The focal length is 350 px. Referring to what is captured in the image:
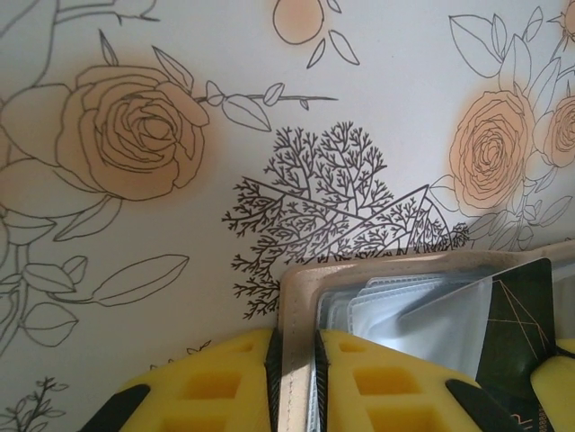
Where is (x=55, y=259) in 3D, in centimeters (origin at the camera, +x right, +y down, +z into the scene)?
(-4.6, 0.8, 6.7)

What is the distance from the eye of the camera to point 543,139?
123 millimetres

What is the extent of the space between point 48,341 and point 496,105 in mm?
135

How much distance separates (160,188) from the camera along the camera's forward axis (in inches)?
2.86

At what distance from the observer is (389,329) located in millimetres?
104

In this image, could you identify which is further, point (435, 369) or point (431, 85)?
point (431, 85)

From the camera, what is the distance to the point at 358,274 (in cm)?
9.8

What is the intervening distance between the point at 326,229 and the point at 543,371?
0.310ft

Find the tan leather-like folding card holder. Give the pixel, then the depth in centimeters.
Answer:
(301, 274), 9.1 centimeters

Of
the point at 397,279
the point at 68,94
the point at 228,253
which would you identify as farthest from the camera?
the point at 397,279

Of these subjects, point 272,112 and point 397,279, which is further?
point 397,279

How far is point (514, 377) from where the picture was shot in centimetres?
11.9

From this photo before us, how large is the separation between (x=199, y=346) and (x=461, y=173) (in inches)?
3.61

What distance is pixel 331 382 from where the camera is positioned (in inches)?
2.57

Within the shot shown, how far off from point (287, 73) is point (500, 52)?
0.072m

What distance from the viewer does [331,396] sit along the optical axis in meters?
0.063

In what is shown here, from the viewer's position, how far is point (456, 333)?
0.110m

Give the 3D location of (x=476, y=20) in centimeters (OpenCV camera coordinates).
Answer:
(5.2, -5.5, 9.8)
